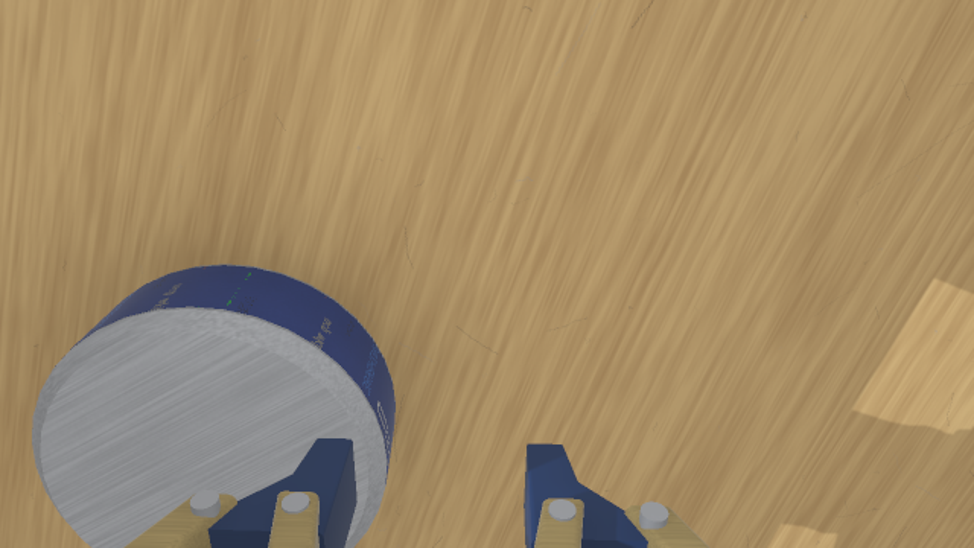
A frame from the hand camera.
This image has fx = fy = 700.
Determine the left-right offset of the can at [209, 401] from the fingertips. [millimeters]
That's 55 millimetres to the left.
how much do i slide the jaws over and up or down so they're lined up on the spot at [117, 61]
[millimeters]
Move 79 millimetres to the left and 71 millimetres up to align with the spot at [117, 61].
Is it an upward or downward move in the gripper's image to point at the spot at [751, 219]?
Up.
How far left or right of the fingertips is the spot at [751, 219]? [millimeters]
Approximately 78 millimetres to the right.
